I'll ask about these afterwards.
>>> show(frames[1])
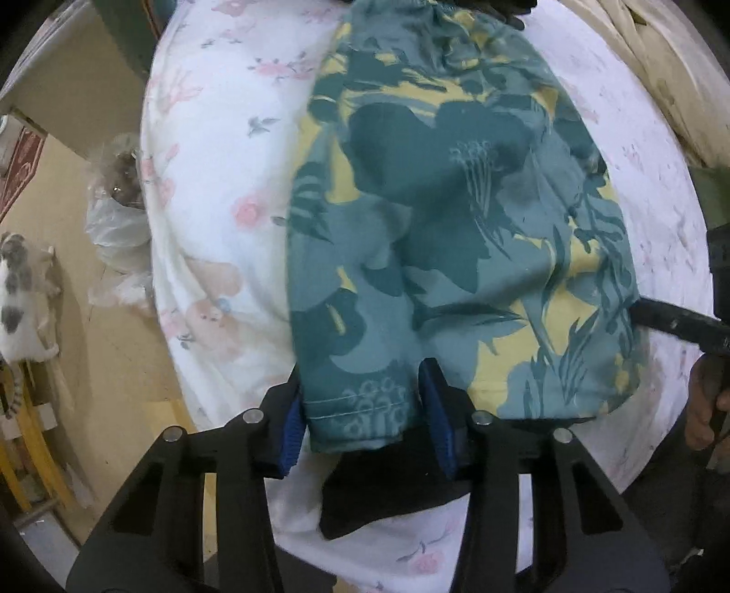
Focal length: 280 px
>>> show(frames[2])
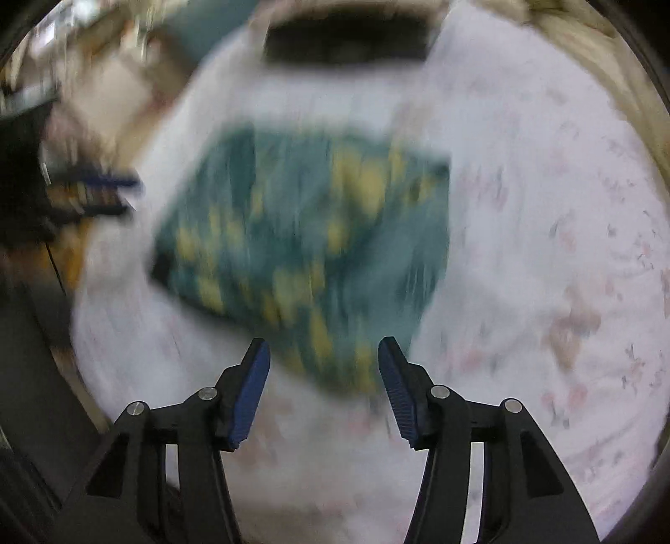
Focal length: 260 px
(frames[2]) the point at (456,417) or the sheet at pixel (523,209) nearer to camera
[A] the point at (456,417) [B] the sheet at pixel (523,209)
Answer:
A
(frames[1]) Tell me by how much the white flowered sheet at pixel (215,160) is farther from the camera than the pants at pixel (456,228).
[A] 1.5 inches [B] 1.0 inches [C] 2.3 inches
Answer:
B
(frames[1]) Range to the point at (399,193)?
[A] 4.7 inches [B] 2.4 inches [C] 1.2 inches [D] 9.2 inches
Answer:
A
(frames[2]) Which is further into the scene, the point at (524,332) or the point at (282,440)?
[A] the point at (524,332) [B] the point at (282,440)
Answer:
B
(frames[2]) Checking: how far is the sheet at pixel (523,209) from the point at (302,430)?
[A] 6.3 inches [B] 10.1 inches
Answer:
B
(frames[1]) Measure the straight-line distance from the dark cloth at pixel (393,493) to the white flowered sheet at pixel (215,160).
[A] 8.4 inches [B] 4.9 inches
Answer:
A
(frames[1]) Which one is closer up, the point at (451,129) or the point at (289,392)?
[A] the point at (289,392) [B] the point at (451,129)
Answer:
A
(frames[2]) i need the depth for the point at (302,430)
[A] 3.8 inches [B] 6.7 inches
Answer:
B
